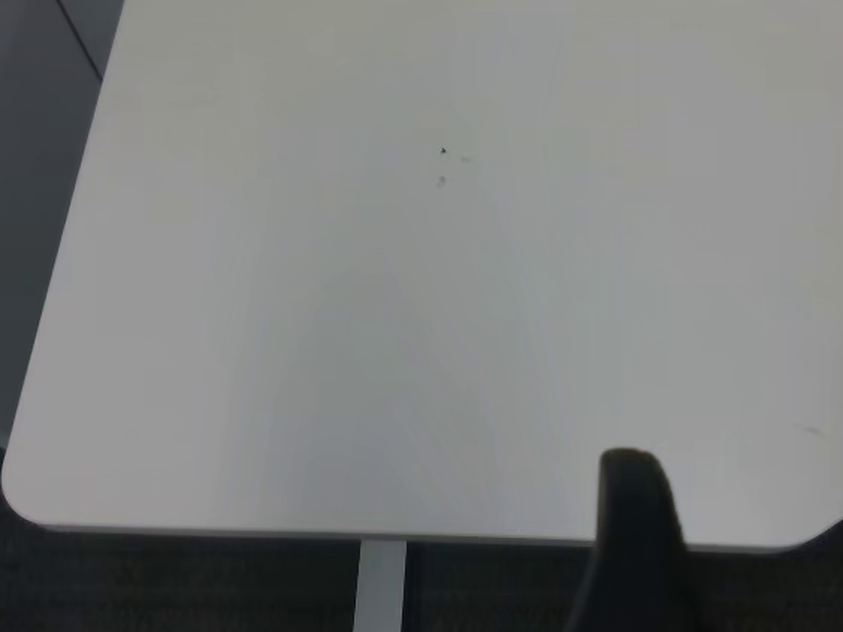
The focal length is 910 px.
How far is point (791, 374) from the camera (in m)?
0.490
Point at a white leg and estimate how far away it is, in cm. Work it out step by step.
Pixel: (380, 587)
Edges: (356, 596), (402, 599)
Size in pixels = sqrt((402 - 356)^2 + (599 - 596)^2) = 46 px
Real size: about 6.2 cm
Distance = focal length * real size / size in pixels = 910 * 6.2 / 46 = 122.7 cm
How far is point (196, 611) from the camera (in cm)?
123.9
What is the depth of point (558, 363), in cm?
49.1
